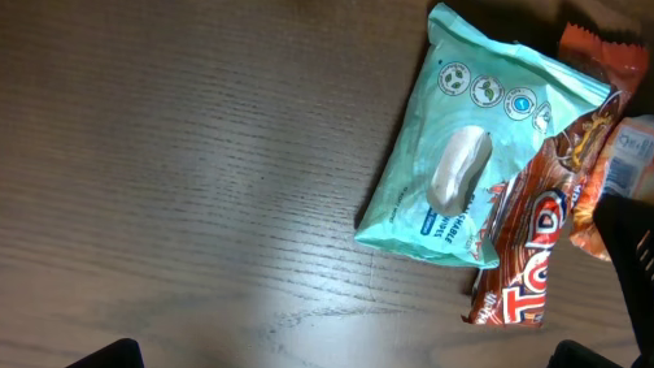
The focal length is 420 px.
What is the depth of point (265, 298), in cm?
27.3
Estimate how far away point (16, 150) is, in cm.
22.1
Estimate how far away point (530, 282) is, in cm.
23.4
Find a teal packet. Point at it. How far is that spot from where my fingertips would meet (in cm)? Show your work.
Where the fingertips would meet: pixel (339, 363), depth: about 9.5 cm
Teal packet: pixel (498, 96), depth: about 17.9 cm
Forward = object depth - fingertip depth = 17.9 - 9.5 = 8.4 cm
Right of the fingertips: about 6.7 cm
Down from the fingertips: about -8.4 cm
Total distance = sqrt(forward^2 + right^2 + down^2) = sqrt(8.4^2 + 6.7^2 + (-8.4)^2) = 13.6 cm
